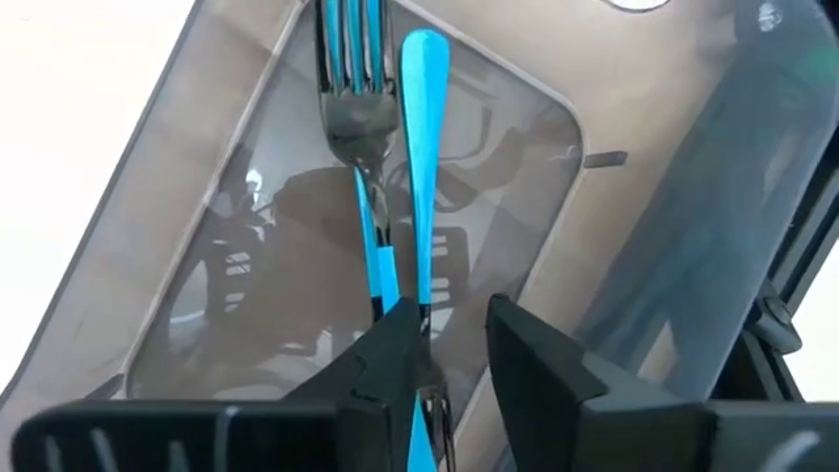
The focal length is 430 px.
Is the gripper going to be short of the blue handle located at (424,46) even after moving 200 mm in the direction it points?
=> No
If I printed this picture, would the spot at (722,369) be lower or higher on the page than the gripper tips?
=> Lower
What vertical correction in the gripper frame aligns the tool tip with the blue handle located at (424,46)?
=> 66 mm up
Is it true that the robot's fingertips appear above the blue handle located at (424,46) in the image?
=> No
